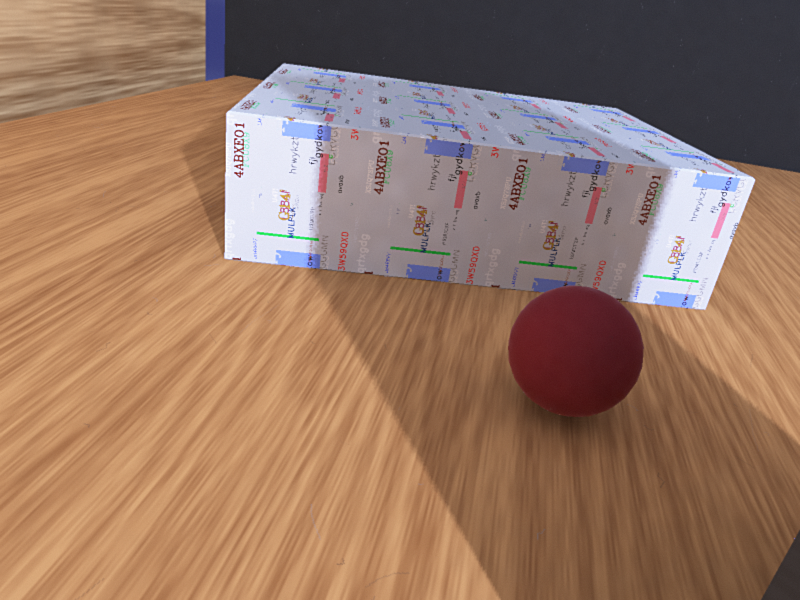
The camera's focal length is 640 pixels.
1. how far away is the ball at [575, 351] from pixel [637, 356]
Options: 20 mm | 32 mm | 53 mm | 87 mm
20 mm
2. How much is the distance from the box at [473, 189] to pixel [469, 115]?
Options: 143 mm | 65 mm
65 mm
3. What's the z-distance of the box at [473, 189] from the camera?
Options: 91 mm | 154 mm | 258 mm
258 mm
